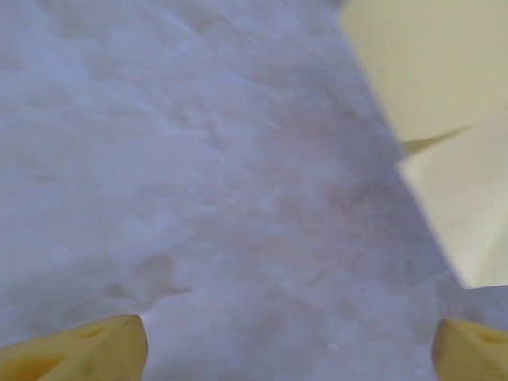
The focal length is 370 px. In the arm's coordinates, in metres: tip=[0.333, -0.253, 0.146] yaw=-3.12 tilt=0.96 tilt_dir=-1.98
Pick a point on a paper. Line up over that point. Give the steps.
Paper: at (456, 50)
Spot straight below the gripper: (165, 343)
Offset right in the picture ~ 0.098 m
Offset up in the picture ~ 0.142 m
Picture right, in the arm's axes = (cos(yaw), sin(yaw)) = (cos(-3.12), sin(-3.12)) = (-1.000, -0.022)
Picture up, in the arm's axes = (-sin(yaw), cos(yaw)) = (0.022, -1.000)
Move = offset right * picture right + offset up * picture up = 0.098 * (-1.000, -0.022) + 0.142 * (0.022, -1.000) = (-0.095, -0.144) m
New position = tip + move = (0.333, -0.253) + (-0.095, -0.144) = (0.238, -0.397) m
Length of the move = sqrt((-0.095)**2 + (-0.144)**2) = 0.173 m
Already lined up (within 0.02 m)? 0.173 >= 0.02, so no
